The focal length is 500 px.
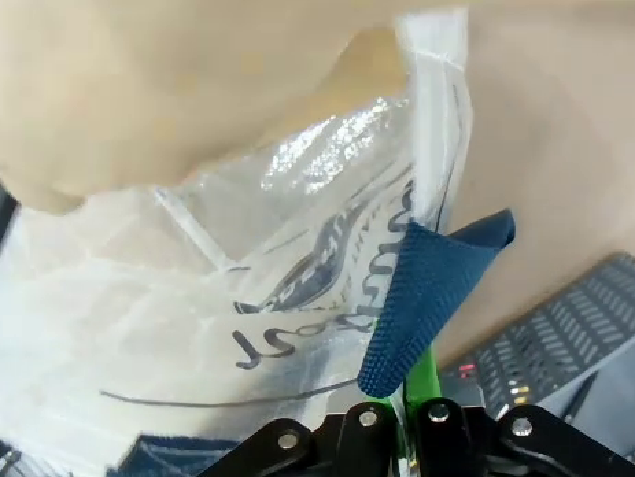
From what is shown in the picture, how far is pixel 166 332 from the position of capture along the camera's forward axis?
1.348 feet

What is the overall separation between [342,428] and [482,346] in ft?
0.996

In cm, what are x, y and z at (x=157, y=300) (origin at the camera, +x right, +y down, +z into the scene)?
(-13.7, 5.3, 40.6)

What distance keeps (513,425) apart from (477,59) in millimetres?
312

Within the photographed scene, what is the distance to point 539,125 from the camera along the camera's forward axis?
1.136 ft

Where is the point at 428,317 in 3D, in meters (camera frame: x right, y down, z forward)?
(0.029, 0.021, 0.129)

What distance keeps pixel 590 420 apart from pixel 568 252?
0.160 meters

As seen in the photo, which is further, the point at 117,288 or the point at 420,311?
the point at 117,288

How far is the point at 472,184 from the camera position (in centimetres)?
36.2

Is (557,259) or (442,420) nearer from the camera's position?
(442,420)

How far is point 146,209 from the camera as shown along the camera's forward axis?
39.4 centimetres

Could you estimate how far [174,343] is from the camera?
412 millimetres

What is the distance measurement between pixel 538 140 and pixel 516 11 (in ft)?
0.333

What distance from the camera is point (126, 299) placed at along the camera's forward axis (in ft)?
1.339

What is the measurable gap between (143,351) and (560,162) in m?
0.383

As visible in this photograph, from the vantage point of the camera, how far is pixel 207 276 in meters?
0.402

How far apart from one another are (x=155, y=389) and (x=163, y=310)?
8.0cm

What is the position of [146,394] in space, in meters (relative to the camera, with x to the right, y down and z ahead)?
(-0.159, 0.142, 0.426)

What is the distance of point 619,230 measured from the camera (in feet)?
1.155

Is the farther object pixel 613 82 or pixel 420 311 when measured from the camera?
pixel 613 82

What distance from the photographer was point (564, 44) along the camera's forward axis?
0.330 metres
